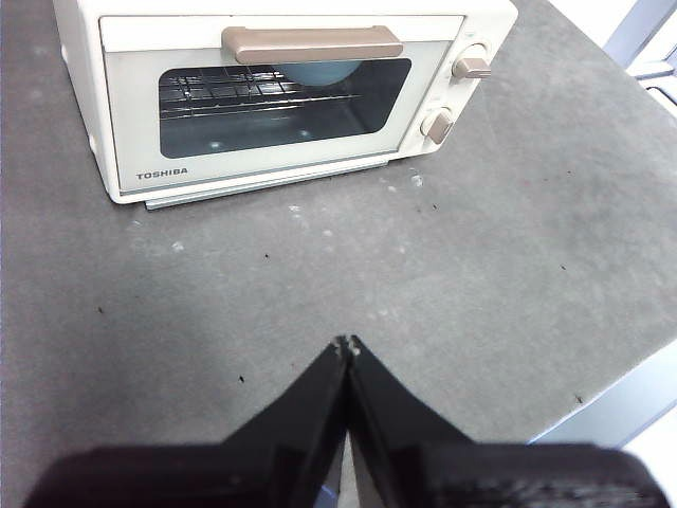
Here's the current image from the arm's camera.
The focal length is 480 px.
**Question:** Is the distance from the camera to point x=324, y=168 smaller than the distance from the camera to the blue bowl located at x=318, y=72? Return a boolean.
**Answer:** False

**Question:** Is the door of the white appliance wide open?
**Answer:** No, it's shut.

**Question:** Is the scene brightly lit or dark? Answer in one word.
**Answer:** Bright

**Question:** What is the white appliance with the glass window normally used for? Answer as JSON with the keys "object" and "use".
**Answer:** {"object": "toaster oven", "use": "toasting, baking or heating food"}

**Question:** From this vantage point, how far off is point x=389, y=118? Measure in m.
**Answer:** 0.49

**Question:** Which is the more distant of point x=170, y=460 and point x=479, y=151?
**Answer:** point x=479, y=151

